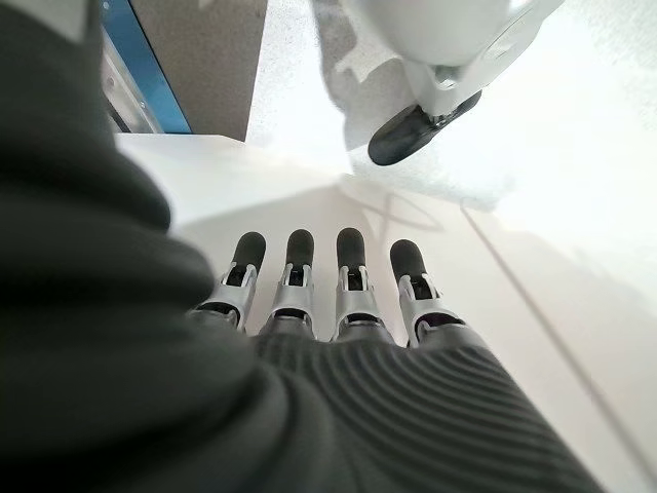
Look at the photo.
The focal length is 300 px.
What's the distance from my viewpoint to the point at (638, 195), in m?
About 0.420 m
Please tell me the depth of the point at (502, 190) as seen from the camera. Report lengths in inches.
About 18.6 in
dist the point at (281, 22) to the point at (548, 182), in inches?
About 19.2 in
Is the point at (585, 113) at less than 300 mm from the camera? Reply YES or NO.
NO
